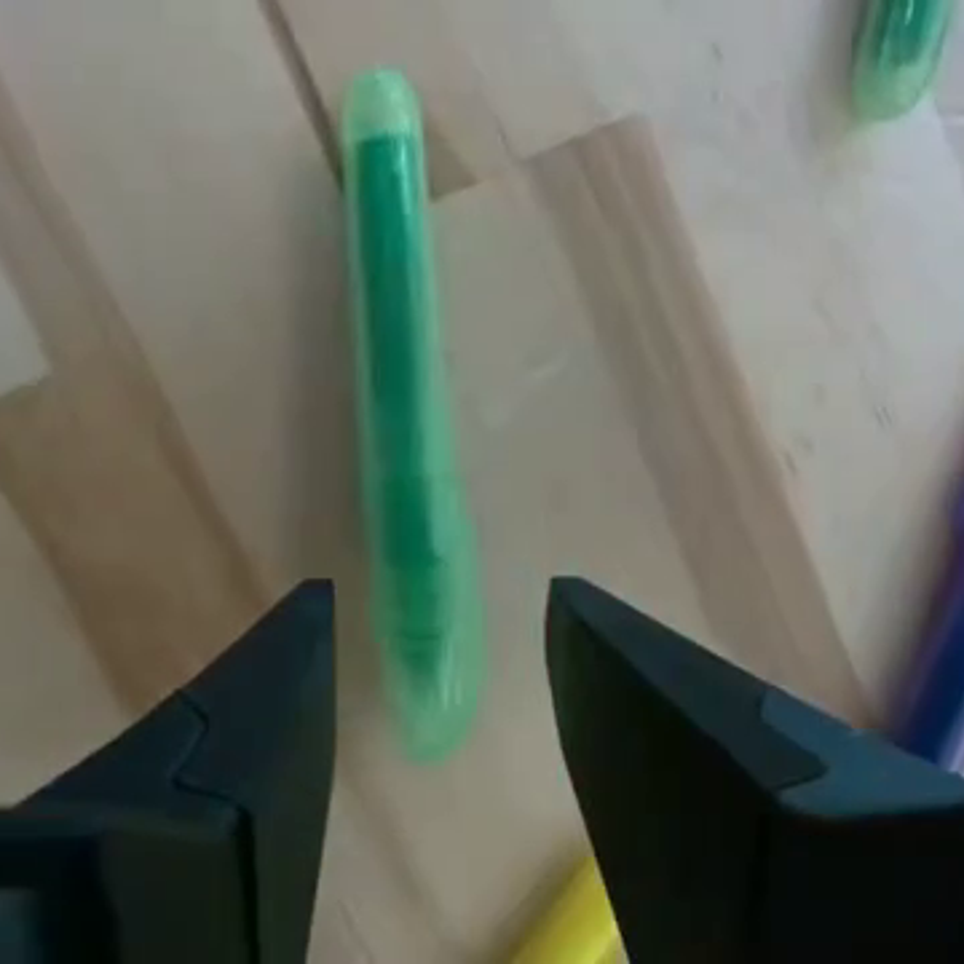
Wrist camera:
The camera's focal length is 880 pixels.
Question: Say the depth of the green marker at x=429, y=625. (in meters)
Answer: ~0.124m

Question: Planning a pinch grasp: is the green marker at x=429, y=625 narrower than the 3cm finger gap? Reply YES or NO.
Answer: YES

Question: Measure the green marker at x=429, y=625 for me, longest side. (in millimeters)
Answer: ~97mm

